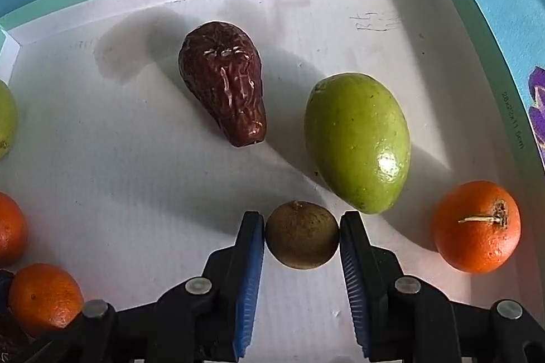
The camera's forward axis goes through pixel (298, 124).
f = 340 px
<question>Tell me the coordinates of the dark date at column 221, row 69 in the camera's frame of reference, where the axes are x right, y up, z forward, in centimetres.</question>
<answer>(-3.0, 2.5, 13.0)</answer>
